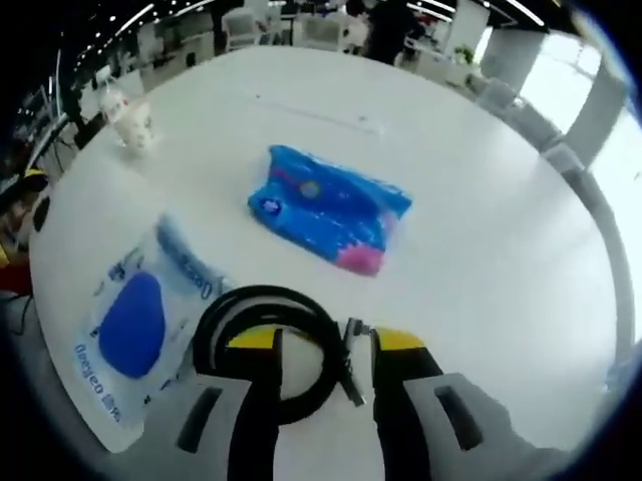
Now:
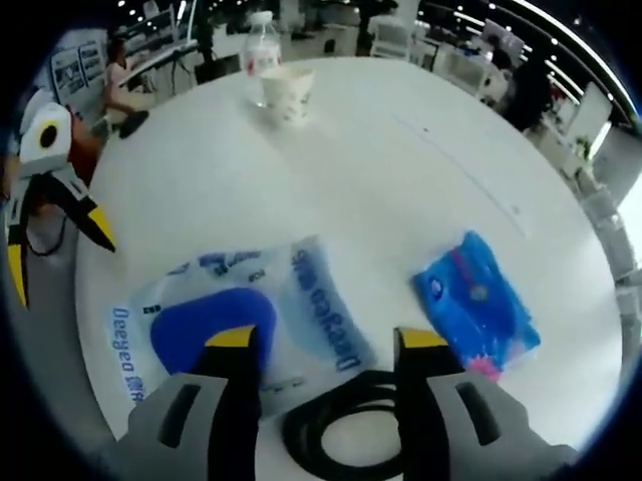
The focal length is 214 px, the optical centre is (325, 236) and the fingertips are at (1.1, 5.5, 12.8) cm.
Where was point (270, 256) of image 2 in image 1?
[143, 243]
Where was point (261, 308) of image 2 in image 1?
[150, 283]
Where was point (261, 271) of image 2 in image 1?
[141, 257]
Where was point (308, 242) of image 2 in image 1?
[161, 218]
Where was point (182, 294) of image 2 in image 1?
[106, 306]
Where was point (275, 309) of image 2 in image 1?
[157, 278]
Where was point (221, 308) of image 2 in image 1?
[127, 297]
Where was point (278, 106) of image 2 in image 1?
[131, 139]
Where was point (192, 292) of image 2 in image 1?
[111, 300]
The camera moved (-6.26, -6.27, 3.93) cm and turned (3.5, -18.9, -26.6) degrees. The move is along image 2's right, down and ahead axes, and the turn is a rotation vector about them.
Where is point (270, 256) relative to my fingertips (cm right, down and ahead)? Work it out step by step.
In image 1: (143, 243)
Lens distortion: too large to triangulate
Depth by eye ≈ 15.9 cm
Right of the camera = (x − centre x) × depth / focal length = (270 − 325) × 15.9 / 214 = -4.1 cm
Down from the camera = (y − centre y) × depth / focal length = (256 − 236) × 15.9 / 214 = 1.5 cm
From the fingertips = (right, down, depth) − fingertips = (-4.1, 1.5, 15.9) − (1.1, 5.5, 12.8) = (-5.2, -4.0, 3.1) cm
If I closed now, would that point be between the fingertips? no
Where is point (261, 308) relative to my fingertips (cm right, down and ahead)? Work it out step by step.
In image 1: (150, 283)
Lens distortion: too large to triangulate
Depth by eye ≈ 13.6 cm
Right of the camera ≈ -4.4 cm
Down from the camera ≈ 4.9 cm
From the fingertips = (right, down, depth) − fingertips = (-4.4, 4.9, 13.6) − (1.1, 5.5, 12.8) = (-5.5, -0.6, 0.8) cm
If I closed now, would that point be between the fingertips? no
